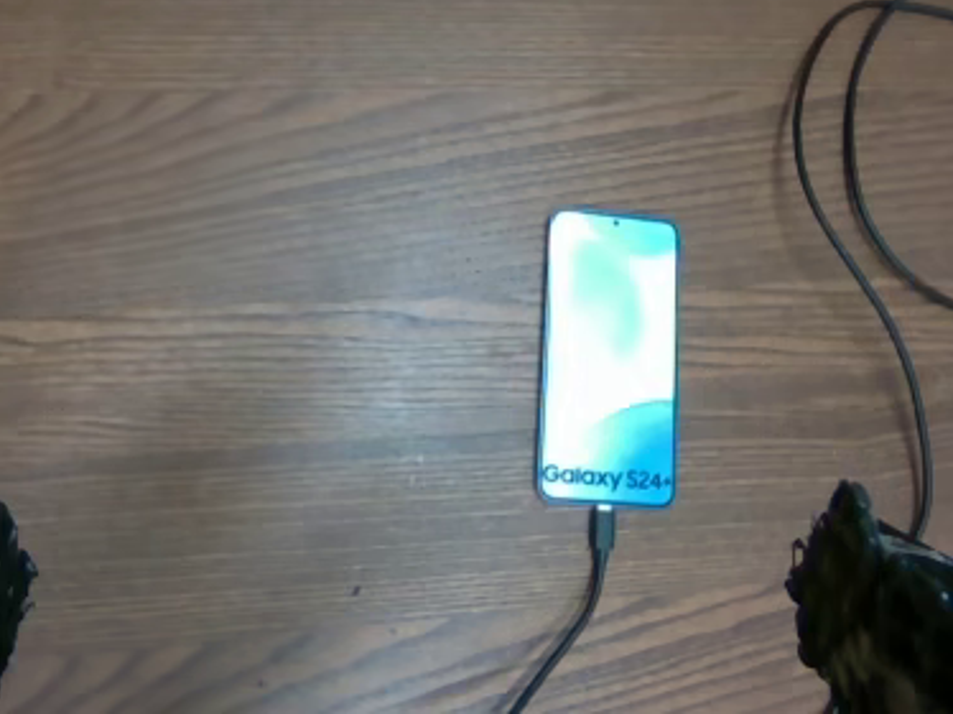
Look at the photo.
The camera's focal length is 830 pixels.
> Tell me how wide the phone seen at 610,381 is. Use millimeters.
That'd be about 74 mm.
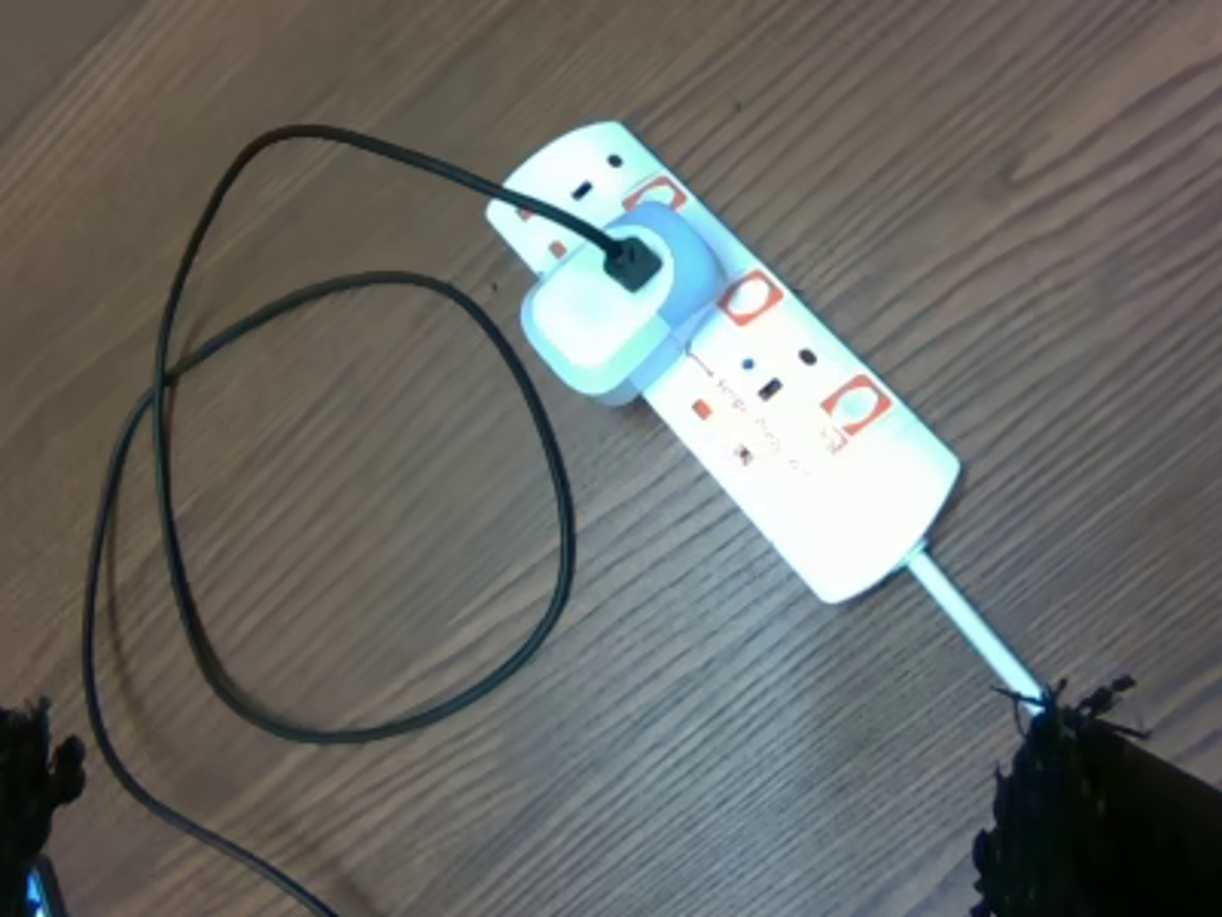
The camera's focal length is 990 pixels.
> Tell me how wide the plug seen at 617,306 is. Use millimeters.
That'd be about 66 mm.
